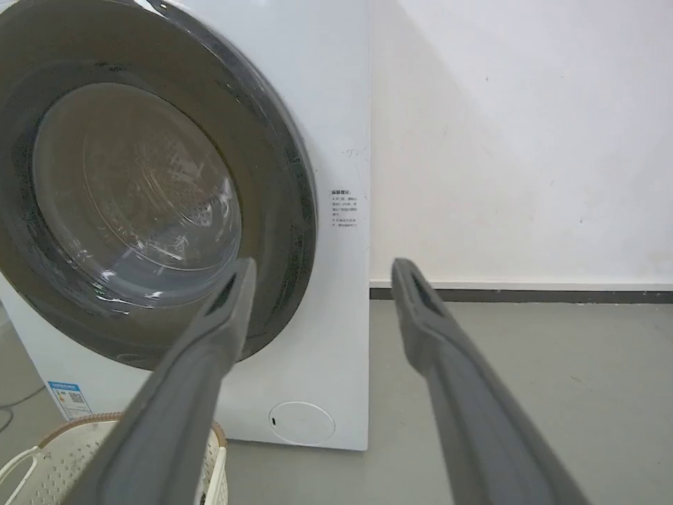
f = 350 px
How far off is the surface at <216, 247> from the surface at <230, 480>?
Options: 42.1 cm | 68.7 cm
42.1 cm
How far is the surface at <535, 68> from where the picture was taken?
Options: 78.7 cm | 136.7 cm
78.7 cm
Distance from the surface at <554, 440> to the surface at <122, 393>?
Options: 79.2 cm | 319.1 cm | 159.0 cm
79.2 cm
